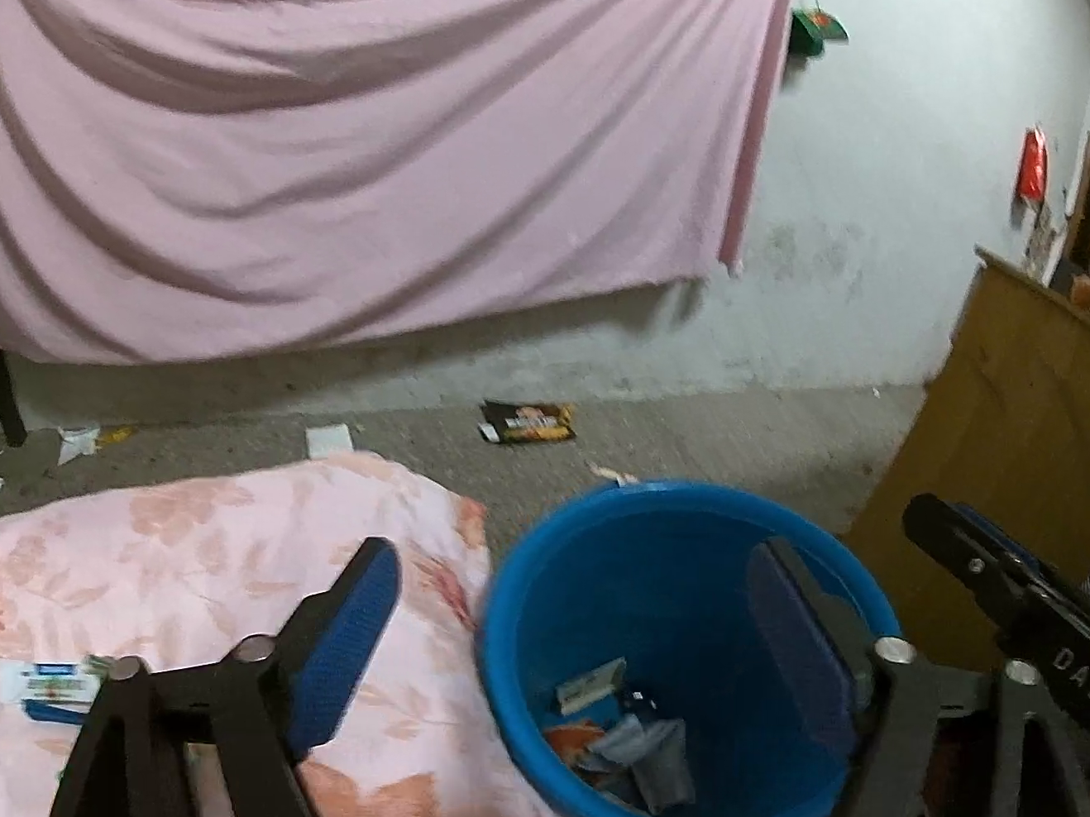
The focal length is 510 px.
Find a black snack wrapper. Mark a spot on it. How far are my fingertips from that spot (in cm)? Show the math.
Where the fingertips would meet: pixel (567, 541), depth ≈ 13.1 cm
Black snack wrapper: pixel (530, 422), depth ≈ 118.8 cm
Ahead = object depth - fingertip depth = 118.8 - 13.1 = 105.7 cm
Right of the fingertips ≈ -8.9 cm
Down from the fingertips ≈ -0.2 cm
Straight-line distance = √(ahead² + right² + down²) = √(105.7² + (-8.9)² + (-0.2)²) = 106.1 cm
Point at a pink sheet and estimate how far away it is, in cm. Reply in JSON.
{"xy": [336, 125], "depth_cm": 70.6}
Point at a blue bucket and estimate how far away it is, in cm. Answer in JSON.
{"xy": [509, 646], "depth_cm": 26.0}
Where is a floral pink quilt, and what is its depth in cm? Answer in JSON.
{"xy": [195, 555], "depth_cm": 19.0}
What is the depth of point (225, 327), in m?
0.763
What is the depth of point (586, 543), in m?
0.349
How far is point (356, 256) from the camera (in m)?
0.826
